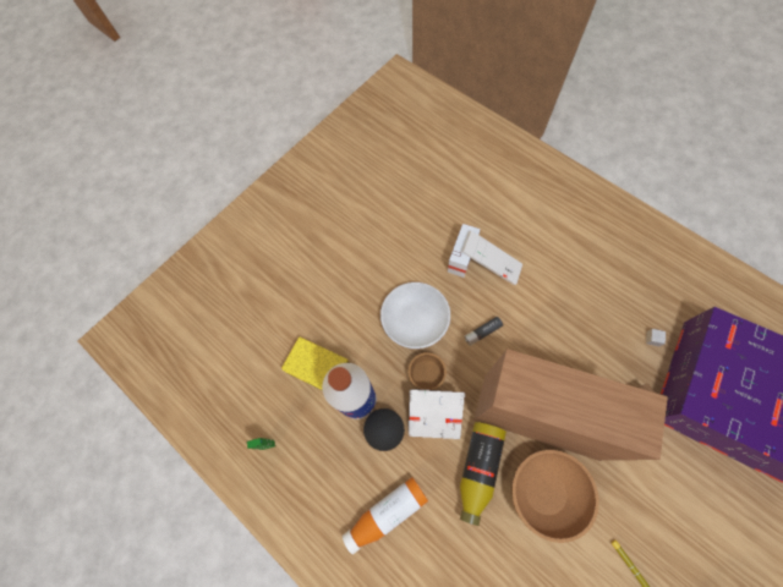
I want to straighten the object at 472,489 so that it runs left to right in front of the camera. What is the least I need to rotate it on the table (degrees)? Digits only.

73

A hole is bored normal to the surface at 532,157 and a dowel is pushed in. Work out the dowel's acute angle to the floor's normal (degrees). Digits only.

0

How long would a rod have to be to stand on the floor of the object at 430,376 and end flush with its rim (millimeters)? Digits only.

25

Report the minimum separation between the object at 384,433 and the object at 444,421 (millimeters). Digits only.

11

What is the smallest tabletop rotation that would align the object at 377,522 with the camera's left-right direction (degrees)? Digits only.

35

